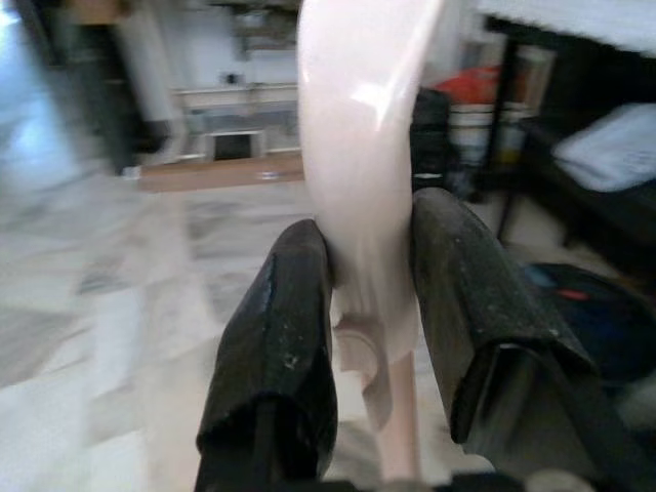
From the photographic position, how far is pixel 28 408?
36.29 inches

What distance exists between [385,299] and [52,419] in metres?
1.082

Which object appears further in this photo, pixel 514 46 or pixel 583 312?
pixel 514 46

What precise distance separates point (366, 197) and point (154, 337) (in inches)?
44.30

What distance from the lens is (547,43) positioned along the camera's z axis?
1032 millimetres

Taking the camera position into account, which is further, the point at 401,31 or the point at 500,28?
the point at 500,28

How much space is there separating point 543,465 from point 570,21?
1.147 meters

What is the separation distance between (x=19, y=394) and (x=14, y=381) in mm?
43

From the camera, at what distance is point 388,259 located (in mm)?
89

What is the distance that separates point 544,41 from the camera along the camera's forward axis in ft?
3.420

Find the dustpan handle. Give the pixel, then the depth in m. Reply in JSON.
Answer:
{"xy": [359, 153], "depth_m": 0.077}

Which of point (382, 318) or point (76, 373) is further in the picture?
point (76, 373)

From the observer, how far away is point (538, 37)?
3.475ft

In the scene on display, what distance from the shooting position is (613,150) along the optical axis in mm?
823

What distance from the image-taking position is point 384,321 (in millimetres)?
97

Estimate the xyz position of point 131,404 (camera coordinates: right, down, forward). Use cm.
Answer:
(-44.4, 36.6, 92.5)

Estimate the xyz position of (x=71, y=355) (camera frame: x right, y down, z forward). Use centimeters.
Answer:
(-64.6, 28.5, 103.1)

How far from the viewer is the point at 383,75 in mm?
74
